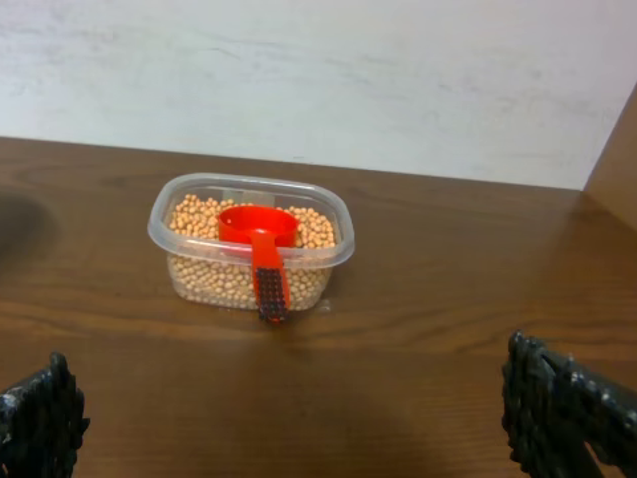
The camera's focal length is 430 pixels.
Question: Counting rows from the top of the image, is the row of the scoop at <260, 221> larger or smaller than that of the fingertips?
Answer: Smaller

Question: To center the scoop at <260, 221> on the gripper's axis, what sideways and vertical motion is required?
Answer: 0.017 metres left; 0.069 metres down

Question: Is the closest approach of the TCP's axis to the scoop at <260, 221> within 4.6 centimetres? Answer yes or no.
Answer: No

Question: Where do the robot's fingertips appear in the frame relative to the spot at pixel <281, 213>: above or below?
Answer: Below

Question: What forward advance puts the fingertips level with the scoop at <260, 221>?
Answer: Roughly 0.268 metres

